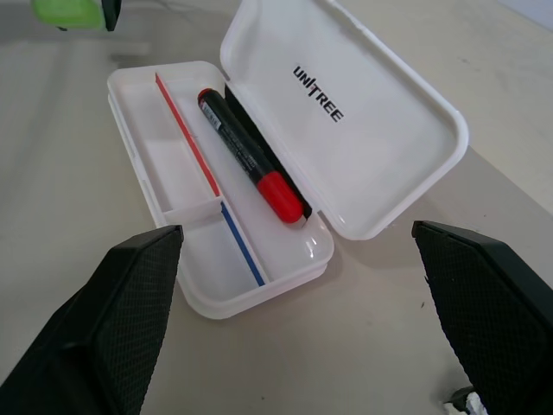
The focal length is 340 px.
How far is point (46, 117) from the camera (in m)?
0.23
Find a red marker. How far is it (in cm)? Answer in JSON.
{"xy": [270, 181], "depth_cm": 20.9}
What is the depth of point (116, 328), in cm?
6.2
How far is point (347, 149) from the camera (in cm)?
19.4
